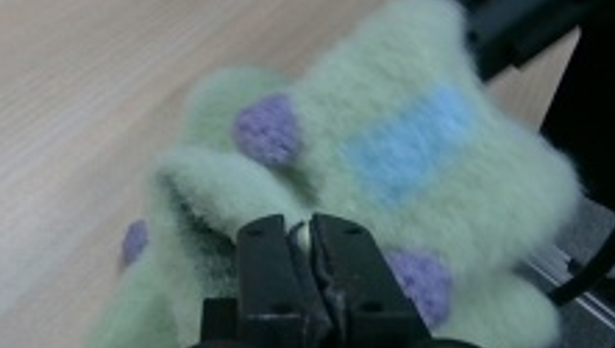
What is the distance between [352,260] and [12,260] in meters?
0.109

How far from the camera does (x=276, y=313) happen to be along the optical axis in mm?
73

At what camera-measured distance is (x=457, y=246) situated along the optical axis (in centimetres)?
11.7

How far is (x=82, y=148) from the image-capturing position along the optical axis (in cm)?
18.3

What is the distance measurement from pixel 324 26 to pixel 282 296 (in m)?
0.215

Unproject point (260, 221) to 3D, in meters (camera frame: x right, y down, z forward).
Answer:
(-0.008, 0.008, 0.099)

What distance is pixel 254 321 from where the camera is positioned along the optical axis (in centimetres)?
7.2

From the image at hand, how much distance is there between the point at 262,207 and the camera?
0.357 feet

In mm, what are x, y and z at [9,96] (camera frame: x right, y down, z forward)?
(-93, -24, 182)

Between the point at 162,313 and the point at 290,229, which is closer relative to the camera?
the point at 290,229

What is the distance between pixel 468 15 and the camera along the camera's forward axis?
15.3 centimetres

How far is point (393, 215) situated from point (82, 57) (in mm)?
139

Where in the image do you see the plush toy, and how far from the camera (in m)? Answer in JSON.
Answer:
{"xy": [385, 154], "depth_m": 0.126}

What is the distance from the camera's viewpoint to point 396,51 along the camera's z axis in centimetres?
13.8

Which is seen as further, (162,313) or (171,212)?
(162,313)

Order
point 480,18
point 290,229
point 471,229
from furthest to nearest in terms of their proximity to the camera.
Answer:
point 480,18
point 471,229
point 290,229

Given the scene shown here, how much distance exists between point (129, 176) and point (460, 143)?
0.103 meters

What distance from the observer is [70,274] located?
0.521 feet
